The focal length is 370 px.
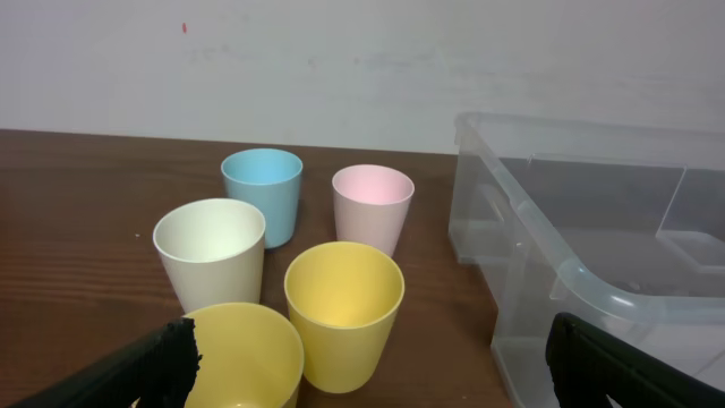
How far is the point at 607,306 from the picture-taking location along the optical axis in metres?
0.166

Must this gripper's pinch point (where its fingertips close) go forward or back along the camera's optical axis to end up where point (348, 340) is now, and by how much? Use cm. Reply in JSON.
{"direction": "forward", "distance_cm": 11.3}

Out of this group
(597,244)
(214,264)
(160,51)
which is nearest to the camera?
(214,264)

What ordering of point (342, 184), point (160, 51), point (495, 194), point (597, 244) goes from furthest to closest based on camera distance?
1. point (160, 51)
2. point (597, 244)
3. point (342, 184)
4. point (495, 194)

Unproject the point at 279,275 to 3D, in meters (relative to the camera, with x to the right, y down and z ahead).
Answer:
(-0.080, 0.066, 0.341)

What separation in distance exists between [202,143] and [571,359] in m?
0.601

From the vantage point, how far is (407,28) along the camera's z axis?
20.24 inches

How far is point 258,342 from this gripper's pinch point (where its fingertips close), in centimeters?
14.0

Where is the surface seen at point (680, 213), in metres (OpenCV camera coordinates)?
(0.386, 0.011, 0.445)

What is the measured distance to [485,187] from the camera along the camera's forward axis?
0.995 feet

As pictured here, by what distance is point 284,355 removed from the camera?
207mm

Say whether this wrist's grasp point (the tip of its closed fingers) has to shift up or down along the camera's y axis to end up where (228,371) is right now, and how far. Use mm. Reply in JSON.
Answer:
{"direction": "down", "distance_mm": 67}

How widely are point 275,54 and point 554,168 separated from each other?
39.9 centimetres

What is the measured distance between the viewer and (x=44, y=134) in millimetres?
558

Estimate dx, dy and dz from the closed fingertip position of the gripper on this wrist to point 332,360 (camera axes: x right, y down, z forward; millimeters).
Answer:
(-19, 61, 127)

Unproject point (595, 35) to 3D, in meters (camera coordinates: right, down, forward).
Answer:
(0.333, -0.245, 0.527)

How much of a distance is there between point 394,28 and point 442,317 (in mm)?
397

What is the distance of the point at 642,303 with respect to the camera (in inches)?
6.50

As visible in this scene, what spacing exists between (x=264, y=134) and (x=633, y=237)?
1.759ft

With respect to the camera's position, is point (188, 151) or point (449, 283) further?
point (188, 151)

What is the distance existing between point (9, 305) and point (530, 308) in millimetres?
395

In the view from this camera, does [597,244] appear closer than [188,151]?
Yes

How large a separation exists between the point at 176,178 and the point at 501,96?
487mm

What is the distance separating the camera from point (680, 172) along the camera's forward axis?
415 mm

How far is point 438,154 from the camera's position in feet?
2.035

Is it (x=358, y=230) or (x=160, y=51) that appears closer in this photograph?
(x=358, y=230)

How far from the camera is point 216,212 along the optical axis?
28.9 cm
